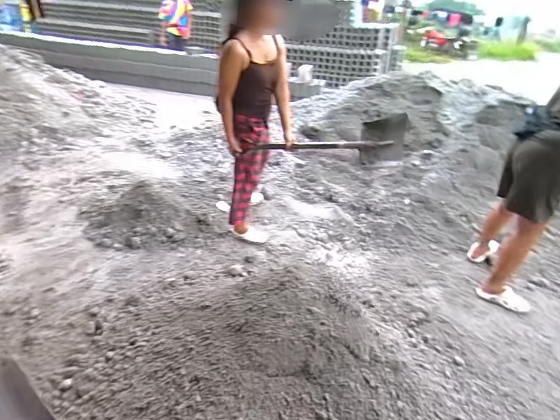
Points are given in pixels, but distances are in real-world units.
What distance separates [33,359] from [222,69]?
148.0 centimetres

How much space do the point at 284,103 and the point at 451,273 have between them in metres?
1.385

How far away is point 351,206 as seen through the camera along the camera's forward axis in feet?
8.559

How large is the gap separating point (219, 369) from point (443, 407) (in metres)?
0.744

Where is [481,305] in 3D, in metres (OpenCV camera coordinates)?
(1.017, 0.481, 1.848)

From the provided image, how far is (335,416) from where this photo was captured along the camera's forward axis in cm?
103.5

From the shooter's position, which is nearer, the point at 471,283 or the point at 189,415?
the point at 189,415

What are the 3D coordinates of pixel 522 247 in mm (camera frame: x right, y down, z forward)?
(1270, 194, 1910)

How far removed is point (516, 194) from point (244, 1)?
66.38 inches

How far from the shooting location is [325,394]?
3.481 ft

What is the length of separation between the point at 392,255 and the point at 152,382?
1.576 m

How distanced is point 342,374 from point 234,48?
57.86 inches

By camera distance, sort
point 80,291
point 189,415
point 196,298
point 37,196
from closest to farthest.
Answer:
point 189,415 → point 196,298 → point 80,291 → point 37,196

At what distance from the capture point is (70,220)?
88.48 inches

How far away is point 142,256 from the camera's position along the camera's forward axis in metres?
2.003

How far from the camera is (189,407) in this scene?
1.039m

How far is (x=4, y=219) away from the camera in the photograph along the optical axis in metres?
2.188

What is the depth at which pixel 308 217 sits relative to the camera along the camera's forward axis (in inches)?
100.51

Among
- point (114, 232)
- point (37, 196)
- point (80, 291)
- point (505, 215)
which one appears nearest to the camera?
point (80, 291)

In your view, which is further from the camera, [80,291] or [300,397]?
[80,291]

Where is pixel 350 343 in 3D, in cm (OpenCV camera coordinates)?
(21.9, 41.7, 114.0)

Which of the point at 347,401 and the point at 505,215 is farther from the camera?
the point at 505,215

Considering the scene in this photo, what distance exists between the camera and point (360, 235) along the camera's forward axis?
7.872 feet
